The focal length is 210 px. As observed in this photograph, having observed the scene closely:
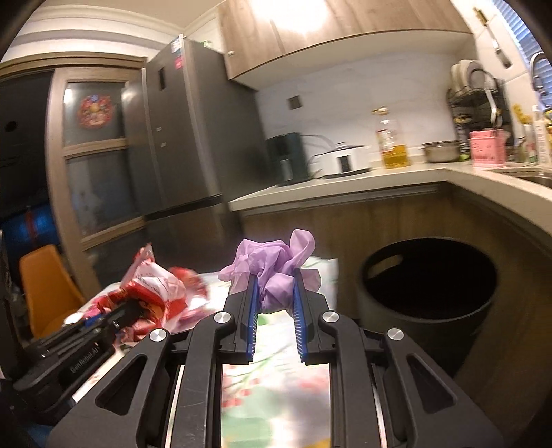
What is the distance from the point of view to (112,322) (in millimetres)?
112

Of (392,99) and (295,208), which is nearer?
(295,208)

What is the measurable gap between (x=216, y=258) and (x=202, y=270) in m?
0.16

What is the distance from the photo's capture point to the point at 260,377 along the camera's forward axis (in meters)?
0.22

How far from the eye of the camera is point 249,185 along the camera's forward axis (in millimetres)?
1199

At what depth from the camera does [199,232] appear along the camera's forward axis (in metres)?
1.03

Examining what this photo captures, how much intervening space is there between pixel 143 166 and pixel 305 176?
993 mm

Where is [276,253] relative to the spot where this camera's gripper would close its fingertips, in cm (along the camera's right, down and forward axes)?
(0.0, -2.0, -0.5)

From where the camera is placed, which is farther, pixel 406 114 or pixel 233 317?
pixel 406 114

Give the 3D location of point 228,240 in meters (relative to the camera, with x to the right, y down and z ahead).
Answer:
(-0.219, 0.071, 1.009)

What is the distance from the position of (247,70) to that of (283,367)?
133.2cm

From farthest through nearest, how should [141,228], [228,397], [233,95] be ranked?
1. [141,228]
2. [233,95]
3. [228,397]

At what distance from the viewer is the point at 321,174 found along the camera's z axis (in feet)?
4.14

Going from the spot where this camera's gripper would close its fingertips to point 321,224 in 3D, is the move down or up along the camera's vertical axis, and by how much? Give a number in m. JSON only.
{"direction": "up", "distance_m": 0.041}

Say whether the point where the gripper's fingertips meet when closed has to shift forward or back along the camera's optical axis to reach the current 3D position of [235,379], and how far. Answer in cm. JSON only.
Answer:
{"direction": "forward", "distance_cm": 9.4}

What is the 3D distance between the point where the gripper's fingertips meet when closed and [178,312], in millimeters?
102

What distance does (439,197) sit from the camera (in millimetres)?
638

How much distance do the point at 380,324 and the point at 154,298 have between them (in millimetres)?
236

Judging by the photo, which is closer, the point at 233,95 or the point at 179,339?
the point at 179,339

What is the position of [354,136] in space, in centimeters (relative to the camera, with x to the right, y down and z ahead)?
(50.1, -55.8, 119.3)

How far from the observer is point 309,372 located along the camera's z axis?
0.22 m

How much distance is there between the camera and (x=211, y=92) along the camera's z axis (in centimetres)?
93.8

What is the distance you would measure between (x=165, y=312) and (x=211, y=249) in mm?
915

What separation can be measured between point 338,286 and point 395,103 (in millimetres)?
1145

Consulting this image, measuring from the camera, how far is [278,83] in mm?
1277

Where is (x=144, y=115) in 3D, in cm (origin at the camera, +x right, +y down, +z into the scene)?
(-77.7, -65.4, 97.6)

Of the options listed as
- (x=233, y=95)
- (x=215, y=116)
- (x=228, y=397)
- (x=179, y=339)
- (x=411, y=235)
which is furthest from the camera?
(x=233, y=95)
